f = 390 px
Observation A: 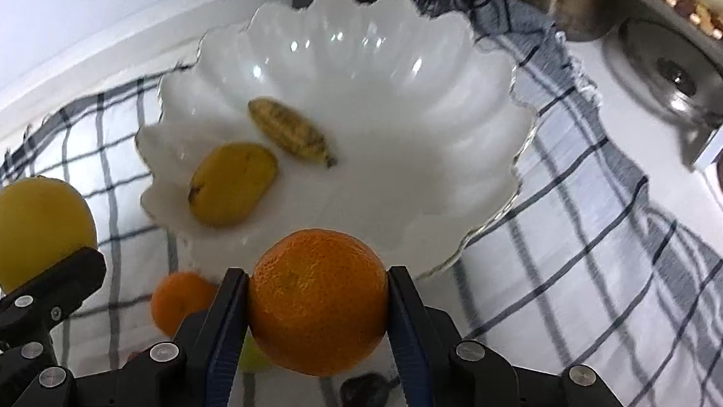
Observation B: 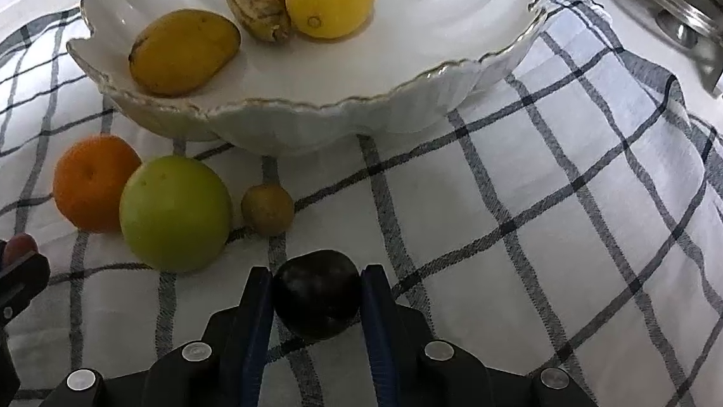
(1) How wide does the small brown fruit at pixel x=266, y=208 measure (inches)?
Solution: 0.9
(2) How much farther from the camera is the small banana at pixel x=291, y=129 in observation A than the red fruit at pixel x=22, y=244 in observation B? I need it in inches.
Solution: 6.1
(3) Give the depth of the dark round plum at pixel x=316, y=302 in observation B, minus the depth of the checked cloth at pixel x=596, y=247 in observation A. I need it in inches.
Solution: -4.7
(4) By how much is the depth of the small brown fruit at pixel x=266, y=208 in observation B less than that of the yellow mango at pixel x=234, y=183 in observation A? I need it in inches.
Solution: 4.2
